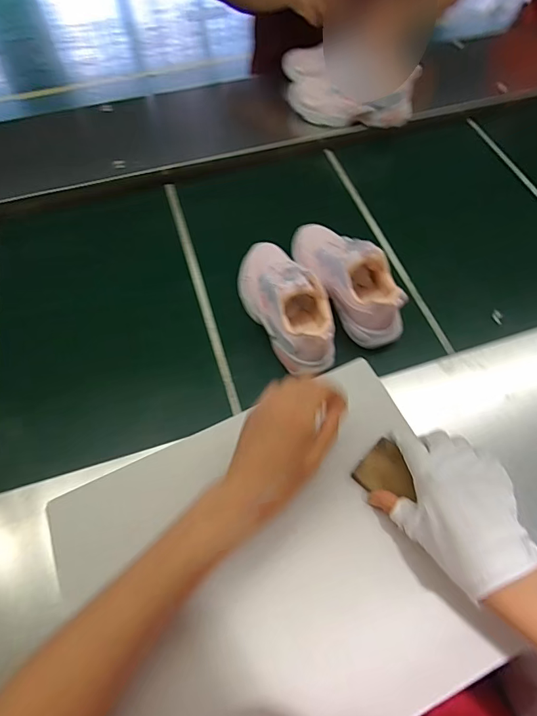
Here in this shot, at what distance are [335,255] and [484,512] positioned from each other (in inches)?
13.98

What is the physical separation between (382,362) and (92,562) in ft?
1.353

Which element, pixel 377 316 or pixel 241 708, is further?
pixel 377 316

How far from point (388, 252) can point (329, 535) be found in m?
0.466

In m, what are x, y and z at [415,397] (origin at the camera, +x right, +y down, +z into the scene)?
(0.183, 0.050, 0.511)

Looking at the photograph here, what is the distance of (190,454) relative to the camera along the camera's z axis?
40.2 centimetres

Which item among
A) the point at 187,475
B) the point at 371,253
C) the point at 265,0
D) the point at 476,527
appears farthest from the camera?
the point at 265,0

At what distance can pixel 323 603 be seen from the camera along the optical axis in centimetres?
36.2

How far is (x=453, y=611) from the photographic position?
1.130ft

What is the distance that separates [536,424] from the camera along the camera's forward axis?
1.641 feet

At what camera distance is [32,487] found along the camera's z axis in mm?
467

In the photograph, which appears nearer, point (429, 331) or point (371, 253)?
point (371, 253)

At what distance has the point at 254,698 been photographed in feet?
1.073

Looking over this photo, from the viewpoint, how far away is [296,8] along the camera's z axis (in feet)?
2.385

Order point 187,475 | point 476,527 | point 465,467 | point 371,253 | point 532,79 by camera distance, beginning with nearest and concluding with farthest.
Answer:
1. point 476,527
2. point 465,467
3. point 187,475
4. point 371,253
5. point 532,79

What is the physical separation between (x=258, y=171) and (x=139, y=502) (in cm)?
70.4

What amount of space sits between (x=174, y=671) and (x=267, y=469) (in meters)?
0.190

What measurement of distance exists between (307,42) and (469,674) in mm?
981

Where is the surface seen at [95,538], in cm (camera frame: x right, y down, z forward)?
(-15.2, 15.8, 36.0)

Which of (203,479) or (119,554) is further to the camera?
(203,479)

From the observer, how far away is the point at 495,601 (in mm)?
301

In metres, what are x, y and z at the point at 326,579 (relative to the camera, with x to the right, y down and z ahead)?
(0.053, 0.200, 0.370)

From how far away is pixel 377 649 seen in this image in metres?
0.343
